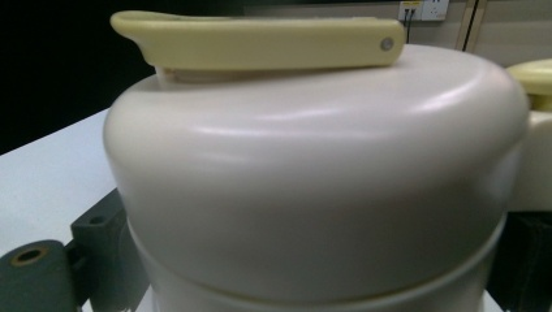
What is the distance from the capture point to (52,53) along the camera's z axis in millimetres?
710

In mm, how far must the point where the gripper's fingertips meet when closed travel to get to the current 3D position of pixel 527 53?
1402

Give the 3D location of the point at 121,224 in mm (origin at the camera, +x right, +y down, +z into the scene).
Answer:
(-35, 15, 63)

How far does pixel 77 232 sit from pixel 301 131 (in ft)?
0.174

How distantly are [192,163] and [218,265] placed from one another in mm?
18

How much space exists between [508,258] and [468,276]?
19mm

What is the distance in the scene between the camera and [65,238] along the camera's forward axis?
0.671 ft

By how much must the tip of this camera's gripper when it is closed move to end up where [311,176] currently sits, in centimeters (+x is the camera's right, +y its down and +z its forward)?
(-0.4, -0.4, -7.1)

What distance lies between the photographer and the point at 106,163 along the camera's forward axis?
28.6 centimetres

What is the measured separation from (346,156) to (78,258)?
61 millimetres

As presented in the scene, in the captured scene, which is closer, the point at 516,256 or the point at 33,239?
the point at 516,256

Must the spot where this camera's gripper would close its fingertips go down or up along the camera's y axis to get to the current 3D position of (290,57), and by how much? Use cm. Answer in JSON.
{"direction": "up", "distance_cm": 2.5}

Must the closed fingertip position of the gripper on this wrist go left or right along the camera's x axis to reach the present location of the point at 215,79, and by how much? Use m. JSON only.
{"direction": "left", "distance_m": 0.021}

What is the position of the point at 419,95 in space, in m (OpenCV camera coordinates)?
(0.025, -0.010, 0.048)

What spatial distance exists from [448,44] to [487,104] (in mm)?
1391

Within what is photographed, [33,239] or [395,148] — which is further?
[33,239]

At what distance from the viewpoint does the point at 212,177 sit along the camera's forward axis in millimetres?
44

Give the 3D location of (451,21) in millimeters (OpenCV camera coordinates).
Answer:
(705, -540, 1127)

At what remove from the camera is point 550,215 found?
0.062m

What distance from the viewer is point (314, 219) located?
0.043 meters

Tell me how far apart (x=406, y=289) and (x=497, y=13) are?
1.405m

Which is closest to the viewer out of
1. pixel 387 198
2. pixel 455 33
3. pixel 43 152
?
pixel 387 198

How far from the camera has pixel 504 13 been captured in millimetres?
1046

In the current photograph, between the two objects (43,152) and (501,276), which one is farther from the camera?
(43,152)

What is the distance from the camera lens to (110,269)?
0.061 metres

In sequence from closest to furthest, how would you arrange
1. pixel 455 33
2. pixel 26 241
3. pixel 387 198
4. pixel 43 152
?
1. pixel 387 198
2. pixel 26 241
3. pixel 43 152
4. pixel 455 33

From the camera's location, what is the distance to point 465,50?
1153mm
